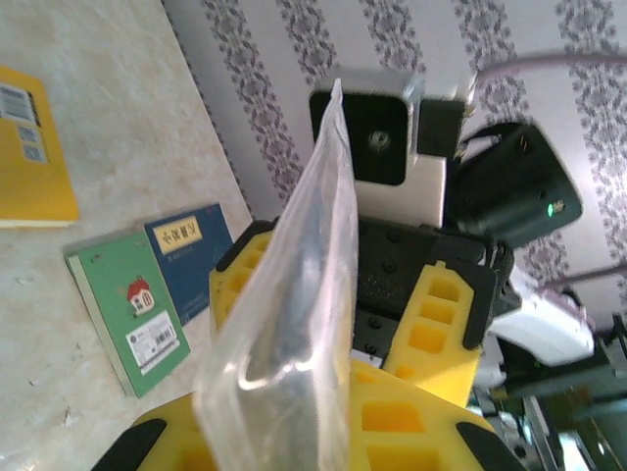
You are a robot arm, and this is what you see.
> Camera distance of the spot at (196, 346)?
It's about 46.8 cm away.
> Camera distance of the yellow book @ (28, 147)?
It's about 32.3 cm away.
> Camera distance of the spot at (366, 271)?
It's about 17.9 cm away.
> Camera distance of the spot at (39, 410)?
It's about 28.5 cm away.
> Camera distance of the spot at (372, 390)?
It's about 7.4 cm away.
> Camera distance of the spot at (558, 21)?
It's about 59.2 cm away.
